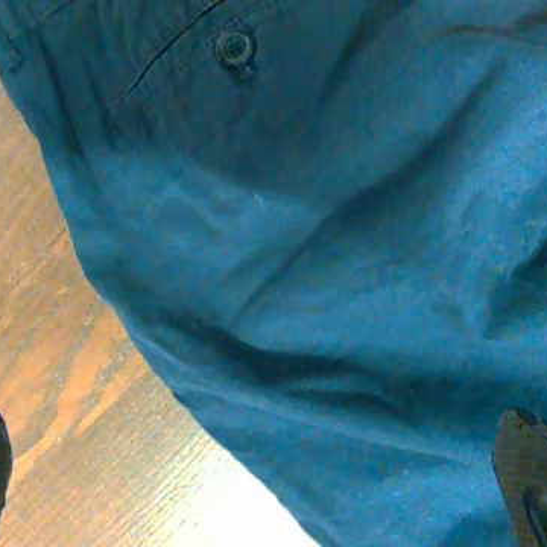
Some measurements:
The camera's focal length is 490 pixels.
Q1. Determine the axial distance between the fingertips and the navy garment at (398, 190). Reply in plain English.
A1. In the pointing direction, the distance still to close between the jaws and the navy garment is 0.106 m.

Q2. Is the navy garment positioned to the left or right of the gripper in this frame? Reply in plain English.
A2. To grasp the navy garment, the jaws have to slide right.

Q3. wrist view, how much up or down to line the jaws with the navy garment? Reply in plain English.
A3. Viewed through the wrist-mounted camera, the navy garment is displaced vertically from the gripper's boresight by 0.023 m up.

